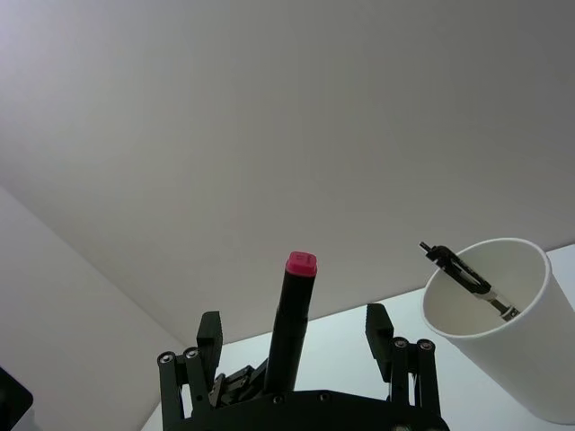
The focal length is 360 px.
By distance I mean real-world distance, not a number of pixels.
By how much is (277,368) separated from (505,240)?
0.206 metres

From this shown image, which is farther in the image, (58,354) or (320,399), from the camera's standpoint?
(58,354)

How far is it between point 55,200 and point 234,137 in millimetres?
516

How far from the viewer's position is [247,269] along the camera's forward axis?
24.33 inches

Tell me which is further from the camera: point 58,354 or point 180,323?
point 180,323

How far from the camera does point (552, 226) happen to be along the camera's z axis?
362mm

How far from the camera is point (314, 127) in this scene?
0.401 meters

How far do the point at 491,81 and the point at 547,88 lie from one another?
4.3cm

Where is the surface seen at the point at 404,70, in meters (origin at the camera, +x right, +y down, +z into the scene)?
(0.111, -0.136, 0.328)

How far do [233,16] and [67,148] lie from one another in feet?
1.384

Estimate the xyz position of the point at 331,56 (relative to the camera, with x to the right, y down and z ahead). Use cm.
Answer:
(4.5, -15.7, 34.6)

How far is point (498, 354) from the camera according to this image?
0.227 m

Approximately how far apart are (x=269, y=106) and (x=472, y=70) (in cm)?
20.8

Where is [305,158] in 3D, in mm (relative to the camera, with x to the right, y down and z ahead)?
(24, -70, 432)

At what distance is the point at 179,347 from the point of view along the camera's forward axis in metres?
0.922

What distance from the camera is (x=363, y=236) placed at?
470 millimetres

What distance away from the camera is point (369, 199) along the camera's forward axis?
16.98 inches

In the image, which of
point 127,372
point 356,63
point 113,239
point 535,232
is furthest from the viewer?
point 127,372

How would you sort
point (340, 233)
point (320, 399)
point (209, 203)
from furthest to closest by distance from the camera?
1. point (209, 203)
2. point (340, 233)
3. point (320, 399)

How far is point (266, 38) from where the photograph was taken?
36.0 cm

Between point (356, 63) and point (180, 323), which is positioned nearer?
point (356, 63)

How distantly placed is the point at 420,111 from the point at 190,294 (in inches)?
23.52

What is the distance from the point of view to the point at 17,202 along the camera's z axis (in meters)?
0.804
